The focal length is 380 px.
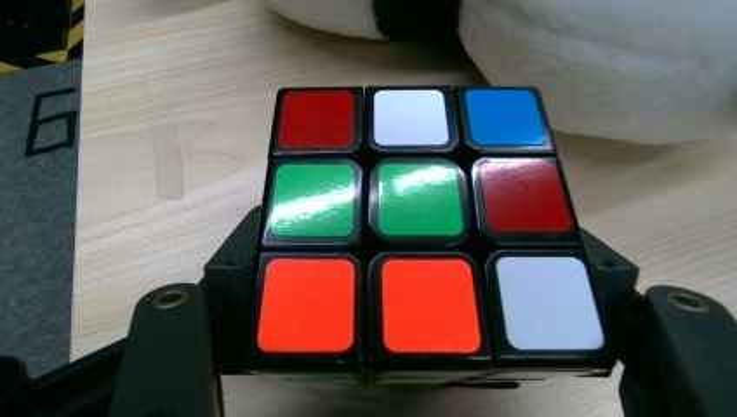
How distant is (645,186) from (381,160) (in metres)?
0.121

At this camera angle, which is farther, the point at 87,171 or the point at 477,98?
the point at 87,171

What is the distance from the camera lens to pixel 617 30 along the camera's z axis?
0.082 meters

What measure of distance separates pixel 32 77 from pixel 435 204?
4.460 feet

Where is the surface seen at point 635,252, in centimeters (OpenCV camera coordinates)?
(9.0, 1.5, 12.5)

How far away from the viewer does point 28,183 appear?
2.791 ft

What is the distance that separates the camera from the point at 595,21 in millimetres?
83

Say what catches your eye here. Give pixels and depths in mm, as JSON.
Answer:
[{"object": "cube", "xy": [421, 228], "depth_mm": 62}]

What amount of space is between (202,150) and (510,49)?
0.364 feet

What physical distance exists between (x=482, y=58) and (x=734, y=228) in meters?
0.106

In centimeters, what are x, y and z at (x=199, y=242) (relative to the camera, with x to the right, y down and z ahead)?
(-5.6, 1.2, 12.5)

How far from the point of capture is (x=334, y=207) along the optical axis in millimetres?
63

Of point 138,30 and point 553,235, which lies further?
point 138,30

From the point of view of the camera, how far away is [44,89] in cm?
98.8

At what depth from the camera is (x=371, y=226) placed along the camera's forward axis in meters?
0.062

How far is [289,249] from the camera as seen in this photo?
6.0 centimetres

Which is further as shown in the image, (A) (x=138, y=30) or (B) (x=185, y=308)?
(A) (x=138, y=30)

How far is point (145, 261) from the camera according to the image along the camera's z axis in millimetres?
121
